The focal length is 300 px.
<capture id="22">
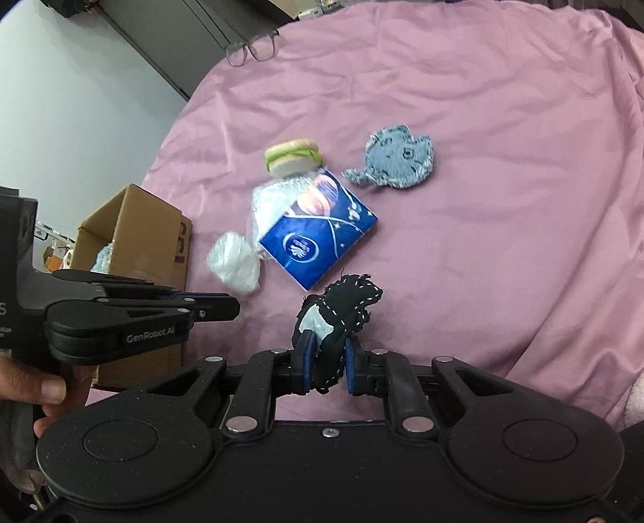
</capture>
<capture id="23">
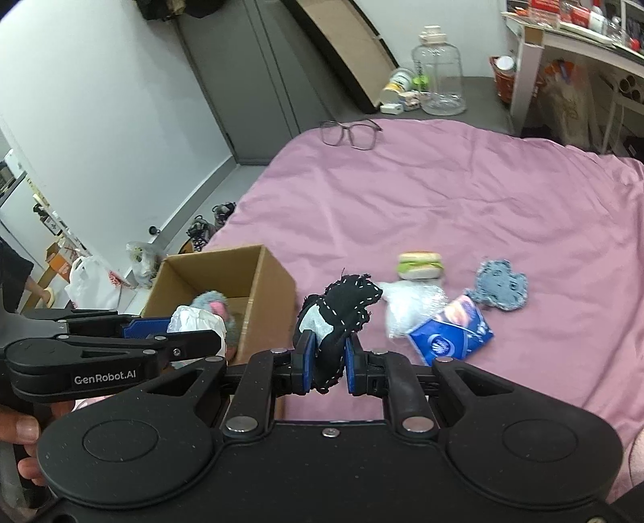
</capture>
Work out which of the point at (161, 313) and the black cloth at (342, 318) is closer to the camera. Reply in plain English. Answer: The black cloth at (342, 318).
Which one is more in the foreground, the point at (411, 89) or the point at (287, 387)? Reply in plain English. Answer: I'd say the point at (287, 387).
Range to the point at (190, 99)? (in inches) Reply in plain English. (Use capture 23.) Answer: 49.5 in or so.
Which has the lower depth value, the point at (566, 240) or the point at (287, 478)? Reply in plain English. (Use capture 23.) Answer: The point at (287, 478) is in front.
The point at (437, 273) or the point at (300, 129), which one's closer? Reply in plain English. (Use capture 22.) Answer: The point at (437, 273), it seems.
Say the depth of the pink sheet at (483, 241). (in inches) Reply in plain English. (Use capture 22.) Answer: Close to 7.0 in.
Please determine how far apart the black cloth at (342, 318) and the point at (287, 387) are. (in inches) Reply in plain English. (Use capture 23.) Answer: Estimated: 2.2 in.
